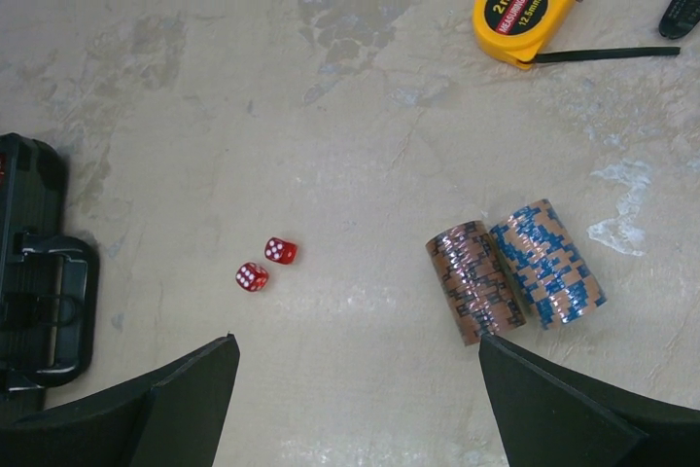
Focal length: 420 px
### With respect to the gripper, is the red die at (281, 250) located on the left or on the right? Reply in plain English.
For alignment with the red die at (281, 250), the direction of travel is left.

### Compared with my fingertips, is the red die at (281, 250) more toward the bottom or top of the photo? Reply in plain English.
The red die at (281, 250) is closer to the top edge than the fingertips.

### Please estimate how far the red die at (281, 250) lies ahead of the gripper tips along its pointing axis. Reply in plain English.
Only counting the approach direction, the red die at (281, 250) is forward of the fingertip plane by 148 mm.

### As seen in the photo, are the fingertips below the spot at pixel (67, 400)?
No.

